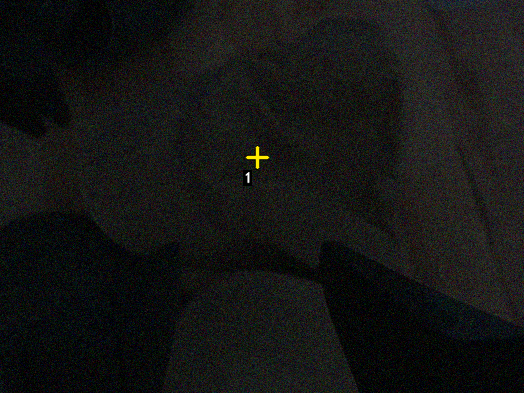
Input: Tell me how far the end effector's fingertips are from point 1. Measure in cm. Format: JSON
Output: {"result_cm": 9.9}
